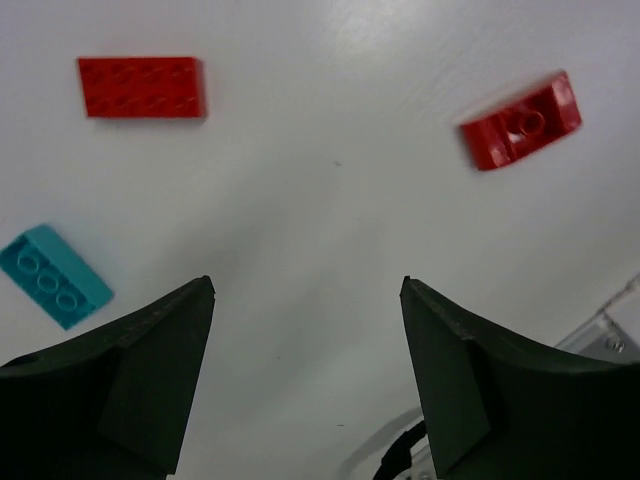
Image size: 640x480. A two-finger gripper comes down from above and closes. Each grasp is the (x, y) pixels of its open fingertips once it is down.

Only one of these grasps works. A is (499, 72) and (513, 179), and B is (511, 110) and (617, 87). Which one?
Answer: A

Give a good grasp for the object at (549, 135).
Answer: [[500, 80], [532, 164]]

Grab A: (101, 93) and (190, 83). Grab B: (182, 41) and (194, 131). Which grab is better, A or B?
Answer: B

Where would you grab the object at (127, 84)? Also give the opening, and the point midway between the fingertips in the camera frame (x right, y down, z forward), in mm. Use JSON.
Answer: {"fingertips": [[142, 37], [155, 136]], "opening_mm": 53, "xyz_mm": [-100, -87, 223]}

